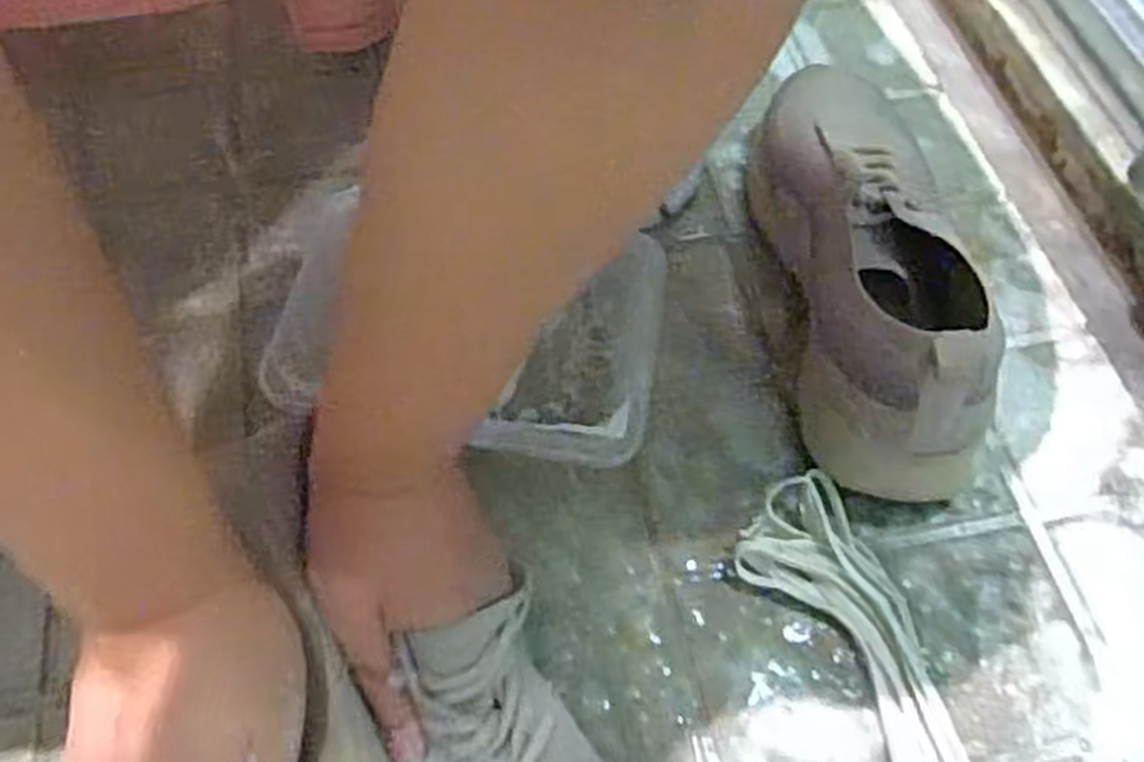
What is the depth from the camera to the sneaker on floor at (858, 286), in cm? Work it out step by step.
Edge pixels: (829, 65), (930, 504)
Actual span across the view ≈ 23.2 cm
Apparent span = √((930 - 829)² + (504 - 65)²) = 450 px
Focal length ≈ 1010 px
Distance = focal length · actual span / apparent span = 1010 · 23.2 / 450 = 52.1 cm
